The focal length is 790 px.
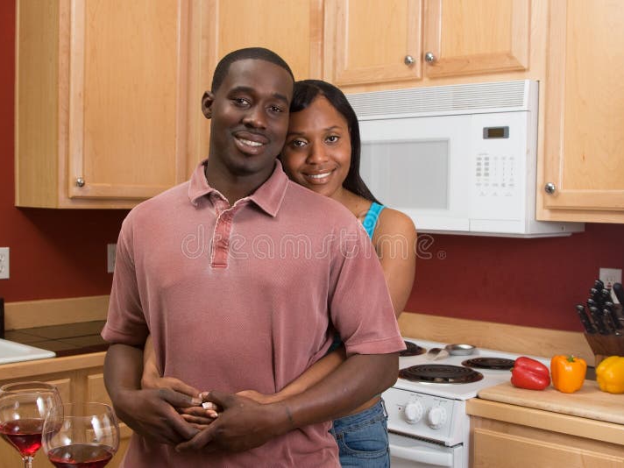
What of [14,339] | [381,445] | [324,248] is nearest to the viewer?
[324,248]

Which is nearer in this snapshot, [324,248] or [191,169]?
[324,248]

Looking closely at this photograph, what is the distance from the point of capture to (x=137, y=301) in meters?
1.27

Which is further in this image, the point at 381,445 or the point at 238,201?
the point at 381,445

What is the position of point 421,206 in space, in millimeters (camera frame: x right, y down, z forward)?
(361, -90, 2573)

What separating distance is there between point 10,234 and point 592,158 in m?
2.10

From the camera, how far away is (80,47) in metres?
2.79

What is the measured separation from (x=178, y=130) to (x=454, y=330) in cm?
134

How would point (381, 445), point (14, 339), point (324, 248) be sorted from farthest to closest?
point (14, 339) → point (381, 445) → point (324, 248)

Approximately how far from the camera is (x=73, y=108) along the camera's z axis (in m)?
2.77

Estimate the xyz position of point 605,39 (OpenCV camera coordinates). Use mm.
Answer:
(831, -550, 2225)

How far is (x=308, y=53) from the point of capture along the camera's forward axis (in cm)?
285

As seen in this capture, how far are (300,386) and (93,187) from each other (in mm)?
1913

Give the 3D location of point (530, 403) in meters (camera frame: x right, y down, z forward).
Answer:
(0.60, 0.46, 2.14)

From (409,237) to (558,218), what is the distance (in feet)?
3.10

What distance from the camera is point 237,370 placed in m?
1.13

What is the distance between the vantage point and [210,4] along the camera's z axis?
3.13m

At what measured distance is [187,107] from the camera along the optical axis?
316 centimetres

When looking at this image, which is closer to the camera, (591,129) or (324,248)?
(324,248)

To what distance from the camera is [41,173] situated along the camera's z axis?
2856mm

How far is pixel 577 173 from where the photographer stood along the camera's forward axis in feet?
7.53

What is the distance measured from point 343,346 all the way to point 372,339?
0.07m

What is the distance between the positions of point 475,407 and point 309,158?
1.04 meters
